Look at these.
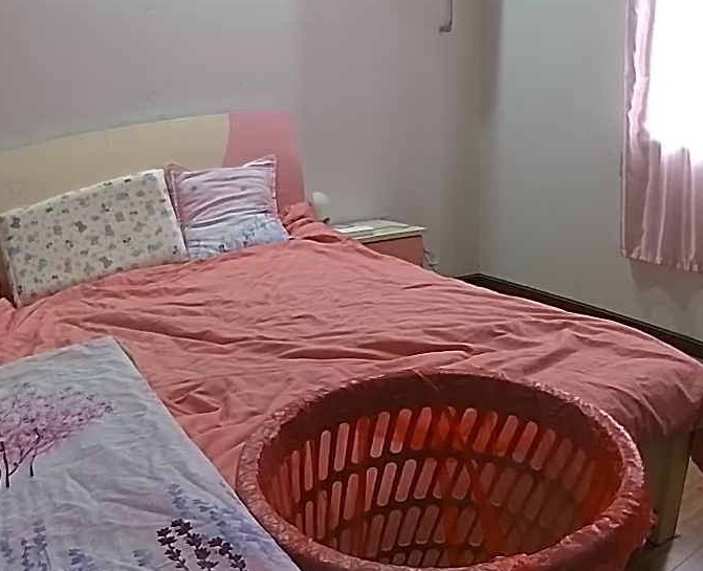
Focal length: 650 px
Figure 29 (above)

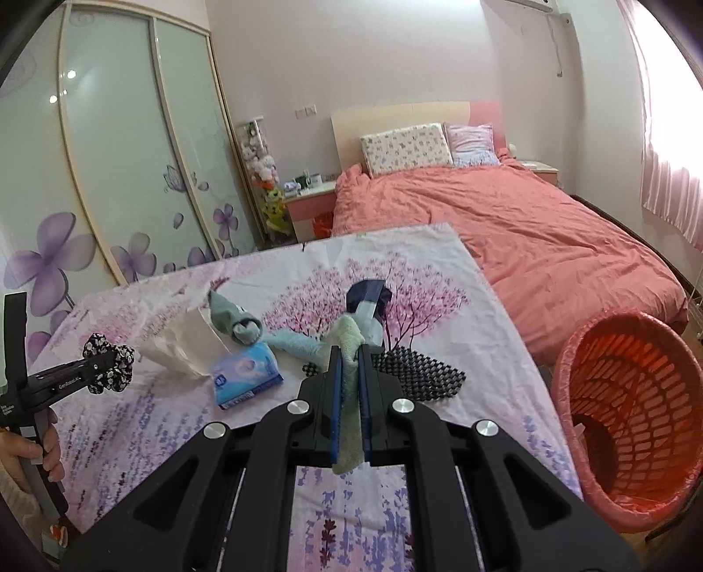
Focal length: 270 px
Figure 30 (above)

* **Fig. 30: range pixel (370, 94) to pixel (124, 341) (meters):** 2.28
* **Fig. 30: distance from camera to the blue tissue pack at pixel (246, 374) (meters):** 0.24
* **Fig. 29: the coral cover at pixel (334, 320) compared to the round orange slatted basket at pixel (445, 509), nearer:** round orange slatted basket
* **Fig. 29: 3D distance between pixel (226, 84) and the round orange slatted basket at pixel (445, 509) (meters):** 2.43
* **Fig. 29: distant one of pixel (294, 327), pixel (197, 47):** pixel (197, 47)
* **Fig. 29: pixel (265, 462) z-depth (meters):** 0.45
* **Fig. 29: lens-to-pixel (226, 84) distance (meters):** 2.65
